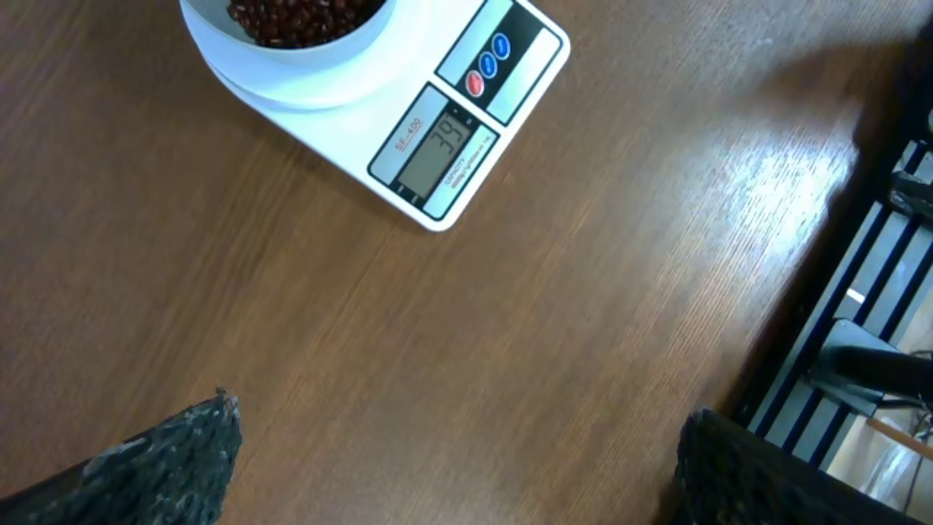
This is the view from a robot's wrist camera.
finger alignment to the scale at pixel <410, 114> (millimeters; positive means left and up) ... (35, 27)
the scale forward offset from the fingertips along the gripper's axis (millimeters) ... 228
fingertips to the white bowl at pixel <322, 57> along approach axis (millimeters) ... 193
TCP vertical move in camera frame for the white bowl at pixel <322, 57> ... up
